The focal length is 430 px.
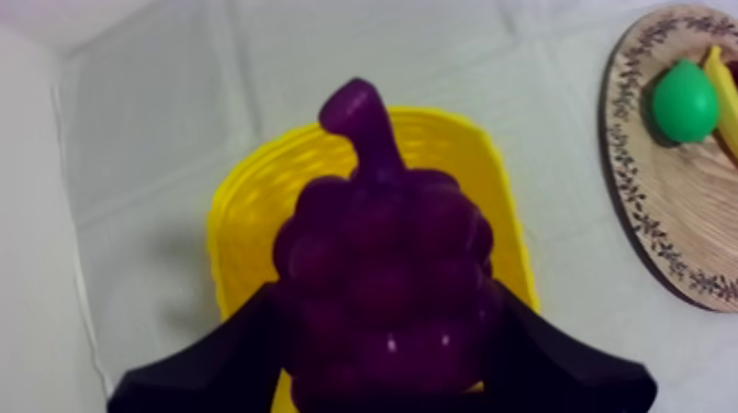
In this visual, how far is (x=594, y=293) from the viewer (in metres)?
0.331

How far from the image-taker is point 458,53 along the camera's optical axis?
372 millimetres

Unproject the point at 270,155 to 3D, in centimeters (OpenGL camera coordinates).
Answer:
(-6.5, 3.6, -27.5)

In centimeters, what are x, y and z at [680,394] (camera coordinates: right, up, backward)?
(30.4, -18.1, -30.3)

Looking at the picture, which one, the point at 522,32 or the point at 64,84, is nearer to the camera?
the point at 522,32

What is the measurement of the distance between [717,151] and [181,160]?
1.802 ft

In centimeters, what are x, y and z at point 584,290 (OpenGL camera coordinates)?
(18.9, -7.1, -33.3)

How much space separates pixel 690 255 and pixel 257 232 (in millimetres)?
384

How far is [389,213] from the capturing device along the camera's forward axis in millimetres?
102

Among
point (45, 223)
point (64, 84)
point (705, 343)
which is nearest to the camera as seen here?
point (705, 343)

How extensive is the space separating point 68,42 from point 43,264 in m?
0.296

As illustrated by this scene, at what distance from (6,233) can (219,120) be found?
261 millimetres

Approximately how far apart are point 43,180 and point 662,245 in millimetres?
652

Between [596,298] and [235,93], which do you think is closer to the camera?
[596,298]

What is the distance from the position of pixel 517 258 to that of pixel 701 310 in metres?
0.253

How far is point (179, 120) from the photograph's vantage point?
1.329 ft

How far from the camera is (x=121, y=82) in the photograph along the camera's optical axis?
42.4cm

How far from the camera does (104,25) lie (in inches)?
17.09

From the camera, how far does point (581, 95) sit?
0.352 m

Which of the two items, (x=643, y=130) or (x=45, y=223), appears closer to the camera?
(x=643, y=130)

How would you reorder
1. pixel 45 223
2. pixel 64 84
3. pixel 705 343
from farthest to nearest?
pixel 64 84 > pixel 45 223 > pixel 705 343

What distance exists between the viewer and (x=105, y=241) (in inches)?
15.85

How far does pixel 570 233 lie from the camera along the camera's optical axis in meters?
0.341
